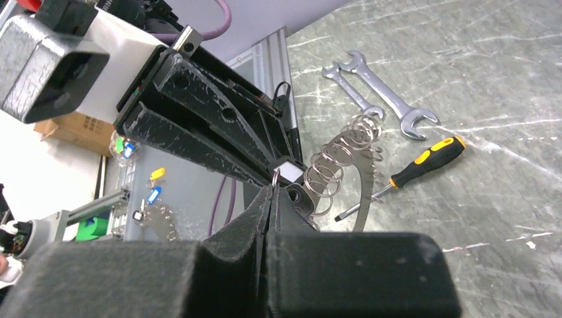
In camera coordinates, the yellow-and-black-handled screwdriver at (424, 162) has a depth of 0.372m.
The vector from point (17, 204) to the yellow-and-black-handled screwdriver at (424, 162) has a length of 2.710m.
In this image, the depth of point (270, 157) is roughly 0.186m.
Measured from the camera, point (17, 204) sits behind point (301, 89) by 1.472m.
